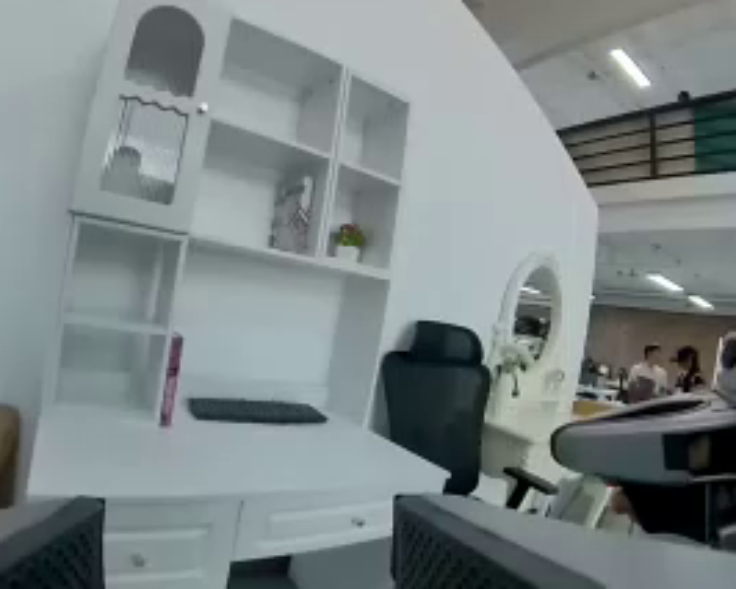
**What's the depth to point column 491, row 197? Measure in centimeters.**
219.4 cm

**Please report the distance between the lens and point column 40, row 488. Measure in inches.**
20.6 in

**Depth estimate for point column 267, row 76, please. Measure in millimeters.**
1358 mm

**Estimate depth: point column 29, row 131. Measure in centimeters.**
95.3 cm

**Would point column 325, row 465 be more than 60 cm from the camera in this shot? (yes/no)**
Yes

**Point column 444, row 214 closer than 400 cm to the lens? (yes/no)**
Yes

